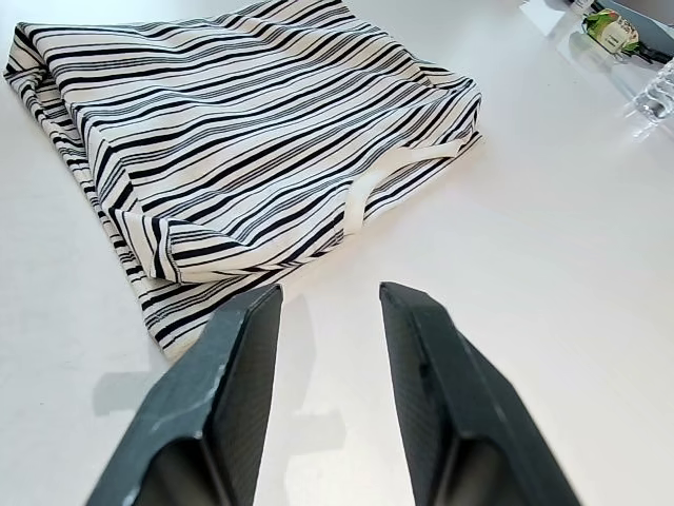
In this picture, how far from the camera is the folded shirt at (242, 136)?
21.1 centimetres.

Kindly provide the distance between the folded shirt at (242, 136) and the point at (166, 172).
5.6 centimetres.

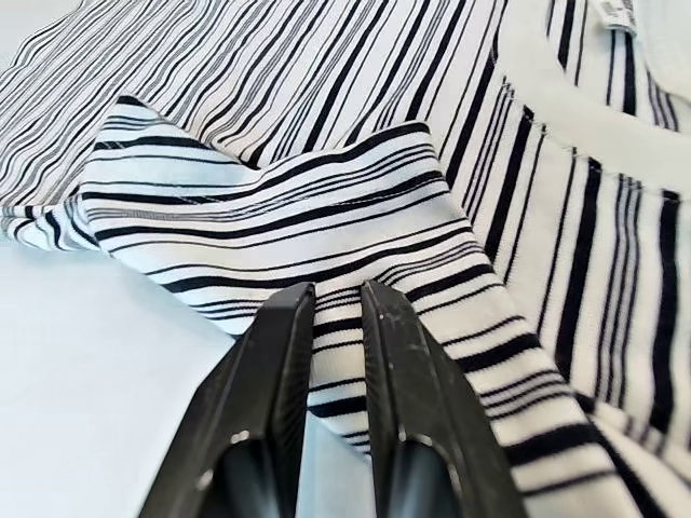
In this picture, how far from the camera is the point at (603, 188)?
11.1 centimetres.

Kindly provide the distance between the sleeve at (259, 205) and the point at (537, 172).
10.4 centimetres.

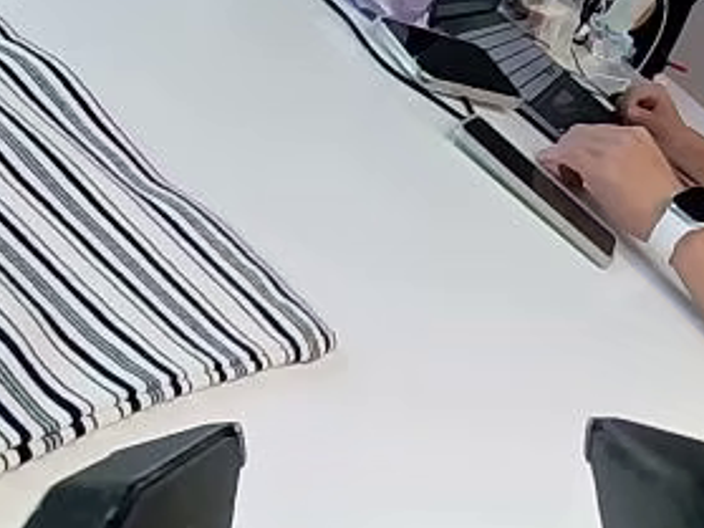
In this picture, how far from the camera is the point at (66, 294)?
23.9 centimetres.

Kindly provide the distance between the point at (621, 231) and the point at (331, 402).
40.5 centimetres.

